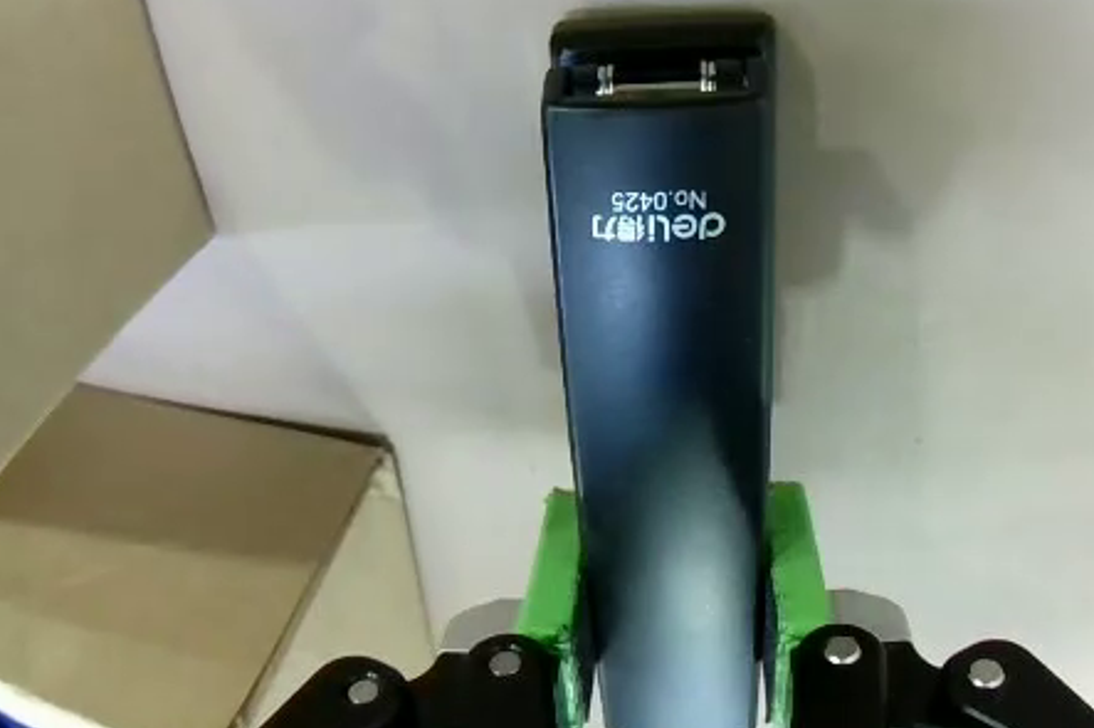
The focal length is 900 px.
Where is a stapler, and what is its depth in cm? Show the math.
Location: (660, 334)
Endpoints: (563, 378), (771, 376)
Apparent size = sqrt((771 - 563)**2 + (378 - 376)**2) = 208 px
True size ~ 2.7 cm
Distance from the camera = focal length * true size / apparent size = 900 * 2.7 / 208 = 11.7 cm
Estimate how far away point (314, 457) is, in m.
0.189
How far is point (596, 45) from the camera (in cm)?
10.9
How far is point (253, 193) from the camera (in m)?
0.160
